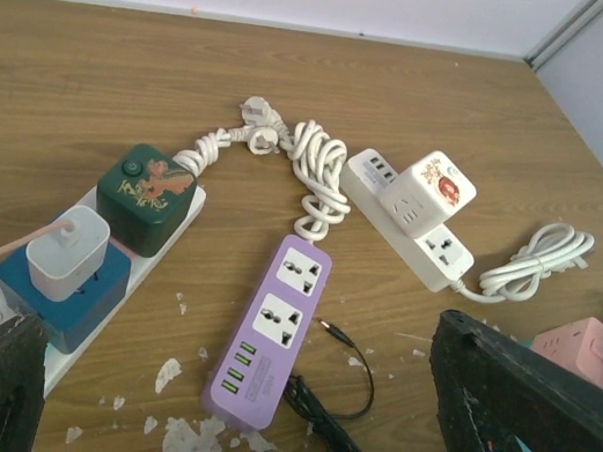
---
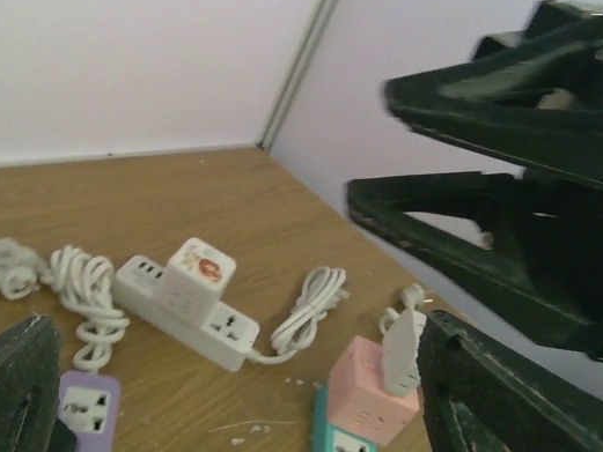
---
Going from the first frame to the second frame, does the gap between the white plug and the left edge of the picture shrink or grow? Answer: Shrink
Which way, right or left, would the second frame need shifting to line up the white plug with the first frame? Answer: Right
